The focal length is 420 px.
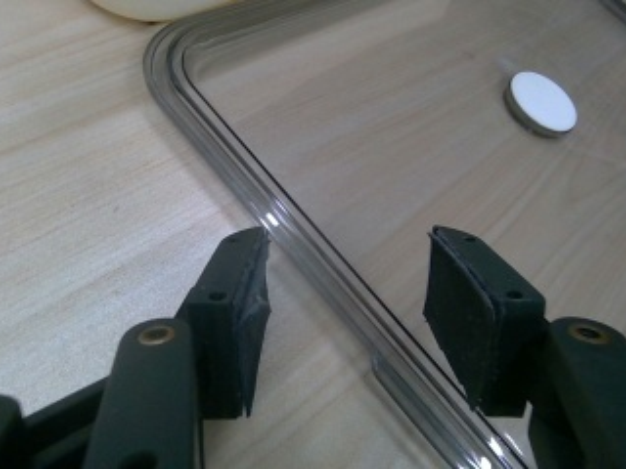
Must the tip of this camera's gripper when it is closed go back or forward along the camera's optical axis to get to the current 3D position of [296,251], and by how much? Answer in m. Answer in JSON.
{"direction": "forward", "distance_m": 0.019}

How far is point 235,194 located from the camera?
0.437ft

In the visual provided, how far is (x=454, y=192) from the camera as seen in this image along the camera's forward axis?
0.164m

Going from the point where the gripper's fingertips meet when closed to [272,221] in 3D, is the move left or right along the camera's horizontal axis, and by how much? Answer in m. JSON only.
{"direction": "left", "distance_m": 0.021}

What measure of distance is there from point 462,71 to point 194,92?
127 millimetres

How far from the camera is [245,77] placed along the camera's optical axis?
0.155 meters

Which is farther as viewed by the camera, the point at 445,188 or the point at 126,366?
the point at 445,188

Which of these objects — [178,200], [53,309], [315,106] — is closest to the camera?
[53,309]

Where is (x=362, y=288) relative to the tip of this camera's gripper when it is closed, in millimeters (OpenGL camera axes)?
(7, -10, -21)

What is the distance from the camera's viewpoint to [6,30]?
0.132 metres

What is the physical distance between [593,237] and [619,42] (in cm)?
16.7

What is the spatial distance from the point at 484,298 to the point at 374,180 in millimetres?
88

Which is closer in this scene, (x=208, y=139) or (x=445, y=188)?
(x=208, y=139)

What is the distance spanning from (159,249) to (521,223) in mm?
136

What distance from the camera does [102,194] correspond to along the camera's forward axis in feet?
0.392

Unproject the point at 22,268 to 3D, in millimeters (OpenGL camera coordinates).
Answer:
(-73, -9, -105)

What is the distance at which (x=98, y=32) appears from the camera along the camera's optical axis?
0.143 metres

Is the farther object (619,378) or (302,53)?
(302,53)

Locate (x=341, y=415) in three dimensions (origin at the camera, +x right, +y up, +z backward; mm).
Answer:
(8, -49, -115)

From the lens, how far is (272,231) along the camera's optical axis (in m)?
0.132

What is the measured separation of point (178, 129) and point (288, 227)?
0.157ft

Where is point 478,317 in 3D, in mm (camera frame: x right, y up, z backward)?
(28, -14, -73)

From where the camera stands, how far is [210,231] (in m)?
0.125

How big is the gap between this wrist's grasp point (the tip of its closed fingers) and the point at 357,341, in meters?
0.029

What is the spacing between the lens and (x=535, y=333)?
6.8cm

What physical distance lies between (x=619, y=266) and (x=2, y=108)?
23.0 centimetres

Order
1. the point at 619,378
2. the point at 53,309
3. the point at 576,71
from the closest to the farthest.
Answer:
1. the point at 619,378
2. the point at 53,309
3. the point at 576,71
